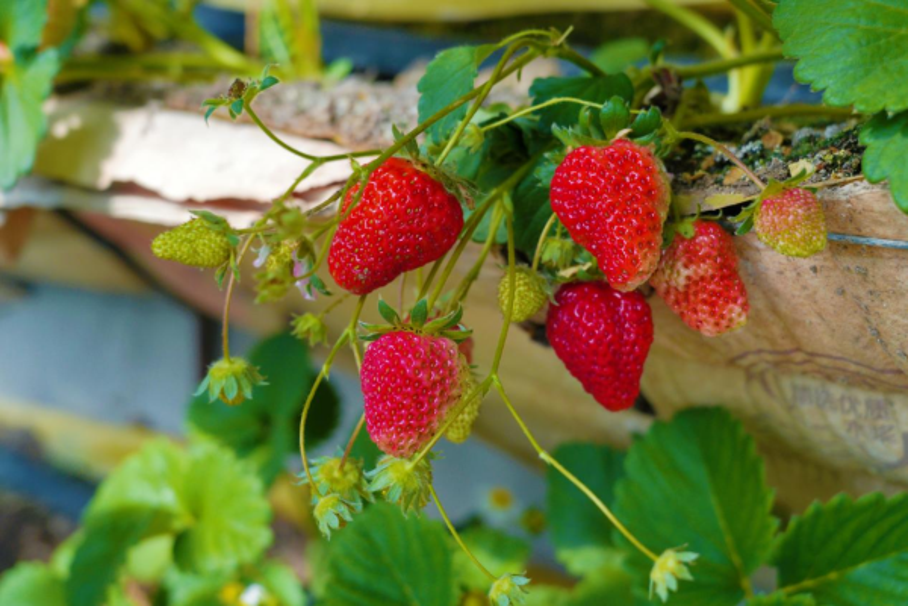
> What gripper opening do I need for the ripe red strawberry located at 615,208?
3.6 centimetres.
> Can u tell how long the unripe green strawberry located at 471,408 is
2.3 centimetres.
